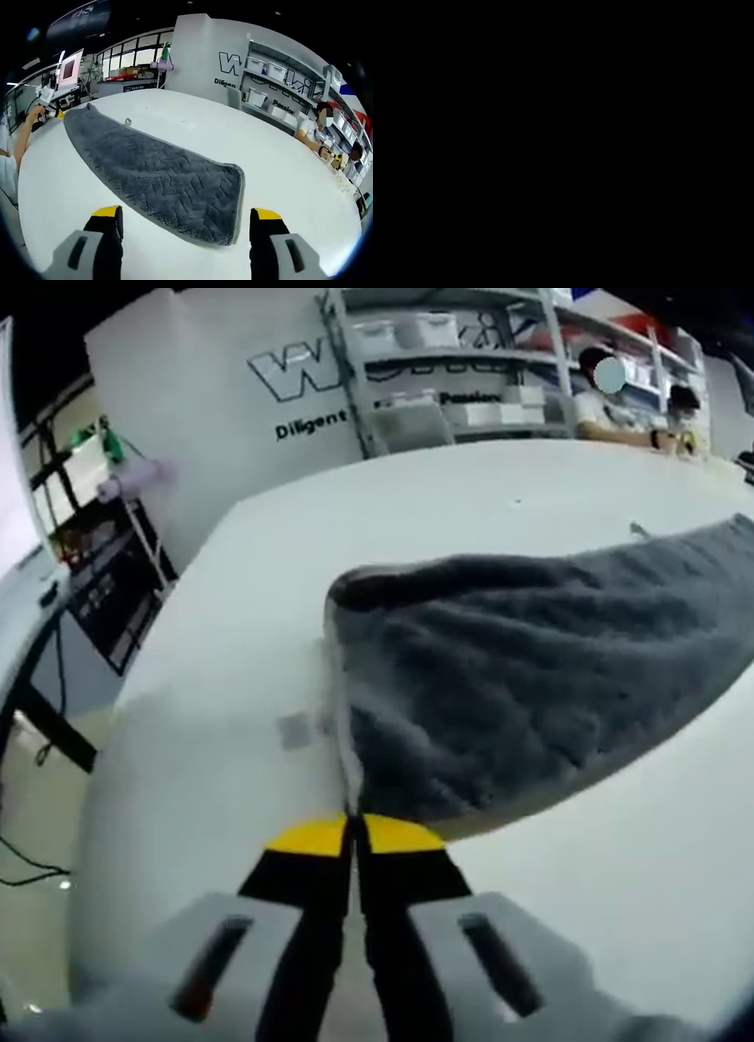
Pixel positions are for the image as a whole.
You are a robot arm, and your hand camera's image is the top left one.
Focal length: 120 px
**What depth does the camera see the white table seen at (x=280, y=170) at?
[A] 8.4 centimetres [B] 15.5 centimetres [C] 28.8 centimetres**
[C]

**What's the depth to the towel seen at (x=157, y=175)?
[A] 30.7 centimetres [B] 12.3 centimetres [C] 19.5 centimetres**
[C]

**How far is the towel seen at (x=157, y=175) located from pixel (x=155, y=124)?
[A] 48.8 centimetres [B] 11.7 centimetres [C] 23.9 centimetres**
[C]

**depth from camera for pixel (x=171, y=70)
[A] 440.1 centimetres [B] 205.2 centimetres**
[B]

**How long would a straight line from pixel (x=139, y=240) to the white table seen at (x=280, y=170) be?
[A] 38.9 centimetres [B] 14.6 centimetres [C] 23.8 centimetres [D] 63.6 centimetres**
[A]

